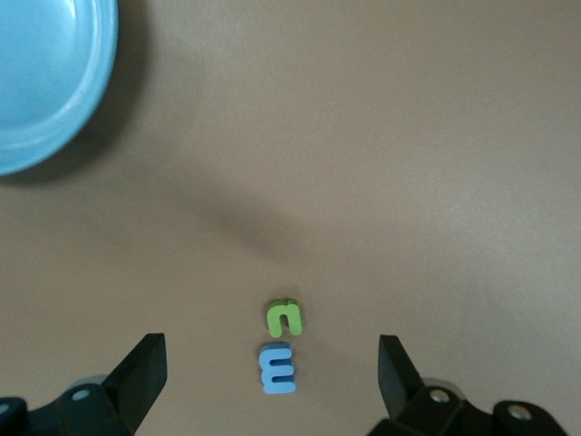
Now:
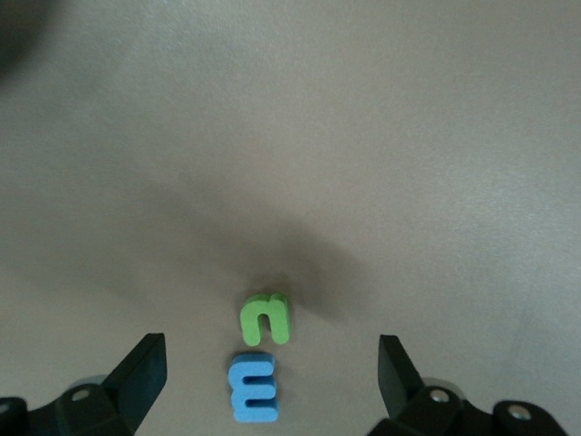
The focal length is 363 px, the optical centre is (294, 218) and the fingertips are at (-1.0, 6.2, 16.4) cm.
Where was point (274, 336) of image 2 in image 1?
[291, 330]
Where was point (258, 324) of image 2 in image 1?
[280, 322]
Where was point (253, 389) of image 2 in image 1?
[277, 369]
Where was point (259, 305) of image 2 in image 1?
[280, 308]
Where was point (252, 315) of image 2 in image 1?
[275, 315]
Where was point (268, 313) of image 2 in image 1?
[286, 313]
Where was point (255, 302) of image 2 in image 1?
[277, 306]
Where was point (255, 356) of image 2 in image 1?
[277, 345]
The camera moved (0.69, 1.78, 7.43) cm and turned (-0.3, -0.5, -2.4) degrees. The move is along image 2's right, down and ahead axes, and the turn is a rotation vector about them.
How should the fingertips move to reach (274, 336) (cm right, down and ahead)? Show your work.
Same point in image 1: (291, 330)
Lens distortion: small
Corrected for the turn = (291, 330) rotated by (0.3, 0.5, 2.4) degrees = (290, 328)
Parallax in x = 290 - 274 = 16 px
Pixels from centre = 290 - 294 = -4 px
Depth = (focal length * move right - pixels from centre * move ahead) / parallax = (363 * 0.69 - (-4) * 7.43) / 16 = (250.47 - (-29.72)) / 16 = 280.19 / 16 = 17.5 cm
Right of the camera = (x - centre x) * depth / focal length = (274 - 294) * 17.5 / 363 = -1.0 cm
Down from the camera = (y - centre y) * depth / focal length = (336 - 218) * 17.5 / 363 = 5.7 cm
From the fingertips = (right, down, depth) - fingertips = (-1.0, 5.7, 17.5) - (-1.0, 6.2, 16.4) = (0.0, -0.5, 1.1) cm
Between the fingers? maybe
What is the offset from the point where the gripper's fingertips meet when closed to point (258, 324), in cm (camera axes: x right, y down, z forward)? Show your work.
Same point in image 1: (280, 322)
Lens distortion: small
Corrected for the turn = (280, 322) rotated by (0.3, 0.5, 2.4) degrees = (279, 319)
Parallax in x = 279 - 258 = 21 px
Pixels from centre = 279 - 294 = -15 px
Depth = (focal length * move right - pixels from centre * move ahead) / parallax = (363 * 0.69 - (-15) * 7.43) / 21 = (250.47 - (-111.45)) / 21 = 361.92 / 21 = 17.2 cm
Right of the camera = (x - centre x) * depth / focal length = (258 - 294) * 17.2 / 363 = -1.7 cm
Down from the camera = (y - centre y) * depth / focal length = (324 - 218) * 17.2 / 363 = 5.0 cm
From the fingertips = (right, down, depth) - fingertips = (-1.7, 5.0, 17.2) - (-1.0, 6.2, 16.4) = (-0.7, -1.2, 0.8) cm
Between the fingers? maybe
